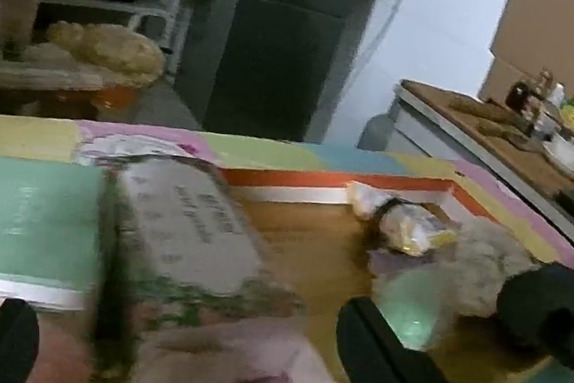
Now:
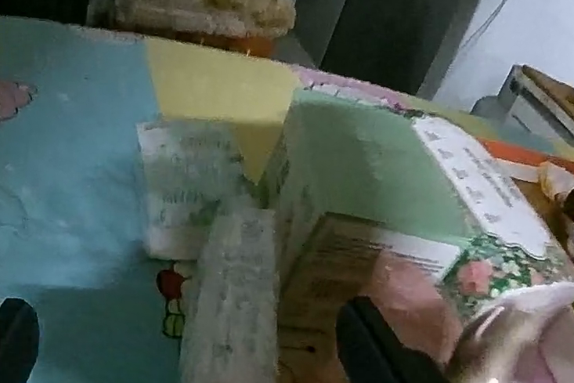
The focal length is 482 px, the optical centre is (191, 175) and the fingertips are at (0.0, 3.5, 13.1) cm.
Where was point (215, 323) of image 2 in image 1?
out of view
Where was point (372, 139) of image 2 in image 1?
[37, 195]
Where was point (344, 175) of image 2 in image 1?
out of view
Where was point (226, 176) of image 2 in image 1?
out of view
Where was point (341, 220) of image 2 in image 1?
out of view
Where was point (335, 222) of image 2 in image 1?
out of view
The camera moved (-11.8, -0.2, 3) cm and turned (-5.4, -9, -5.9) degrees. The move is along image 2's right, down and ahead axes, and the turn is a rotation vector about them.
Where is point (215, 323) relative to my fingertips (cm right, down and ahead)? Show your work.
In image 1: out of view, so can't triangulate
Depth ≈ 12.4 cm
Right of the camera = (x - centre x) · depth / focal length = (215 - 191) · 12.4 / 482 = 0.6 cm
Down from the camera = (y - centre y) · depth / focal length = (323 - 175) · 12.4 / 482 = 3.8 cm
From the fingertips = (right, down, depth) - fingertips = (0.6, 3.8, 12.4) - (0.0, 3.5, 13.1) = (0.6, 0.3, -0.7) cm
Is that point where the fingertips would close? yes
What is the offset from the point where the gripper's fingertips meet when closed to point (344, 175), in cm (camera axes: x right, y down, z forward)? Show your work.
In image 1: out of view, so can't triangulate
Depth ≈ 17.4 cm
Right of the camera ≈ 5.7 cm
Down from the camera ≈ 0.0 cm
From the fingertips = (right, down, depth) - fingertips = (5.7, 0.0, 17.4) - (0.0, 3.5, 13.1) = (5.7, -3.5, 4.3) cm
Is that point where the fingertips would close? no
